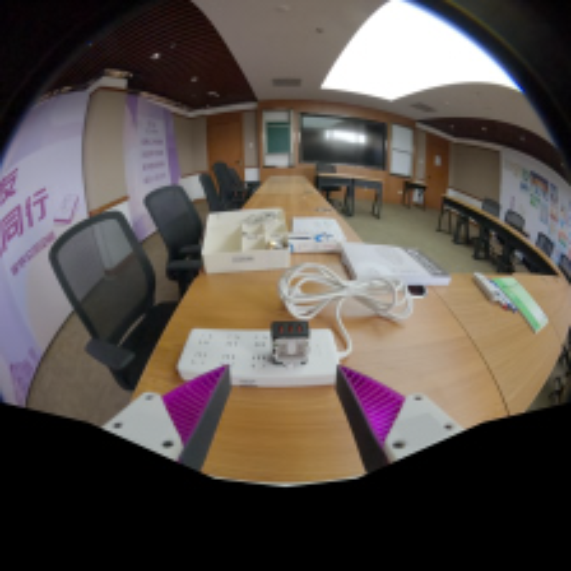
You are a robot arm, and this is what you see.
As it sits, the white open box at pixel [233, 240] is 10.5cm tall.
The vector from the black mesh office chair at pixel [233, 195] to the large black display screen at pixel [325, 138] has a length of 361.5cm.
